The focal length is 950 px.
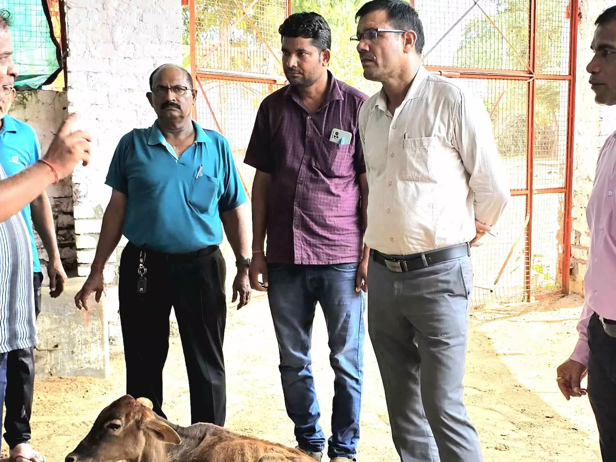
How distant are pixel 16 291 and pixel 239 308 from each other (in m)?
1.96

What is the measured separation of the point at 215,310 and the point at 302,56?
1.34 meters

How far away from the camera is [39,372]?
6625 mm

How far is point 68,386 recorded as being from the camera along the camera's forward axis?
21.4 feet

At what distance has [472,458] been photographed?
3.50 m

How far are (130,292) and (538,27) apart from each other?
19.9 ft

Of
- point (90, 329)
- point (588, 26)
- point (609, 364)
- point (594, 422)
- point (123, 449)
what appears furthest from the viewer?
point (588, 26)

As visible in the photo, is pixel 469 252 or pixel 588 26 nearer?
pixel 469 252

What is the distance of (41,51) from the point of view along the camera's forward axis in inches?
270

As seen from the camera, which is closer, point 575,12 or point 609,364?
point 609,364

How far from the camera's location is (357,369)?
480 centimetres

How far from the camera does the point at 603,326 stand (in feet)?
8.94

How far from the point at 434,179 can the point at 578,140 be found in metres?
6.24

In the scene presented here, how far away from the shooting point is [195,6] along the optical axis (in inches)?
461

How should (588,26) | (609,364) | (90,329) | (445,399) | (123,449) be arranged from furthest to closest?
(588,26)
(90,329)
(123,449)
(445,399)
(609,364)

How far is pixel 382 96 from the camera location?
3.77 meters

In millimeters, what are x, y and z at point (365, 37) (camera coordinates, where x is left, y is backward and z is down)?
(-216, -3588, -718)

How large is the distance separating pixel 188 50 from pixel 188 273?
565 centimetres

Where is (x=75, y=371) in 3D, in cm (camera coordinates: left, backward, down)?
(162, -669, 99)

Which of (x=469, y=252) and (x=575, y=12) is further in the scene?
(x=575, y=12)

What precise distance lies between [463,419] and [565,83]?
705cm

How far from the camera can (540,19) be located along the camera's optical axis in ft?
31.5

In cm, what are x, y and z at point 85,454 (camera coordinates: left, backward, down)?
(100, -430, 101)
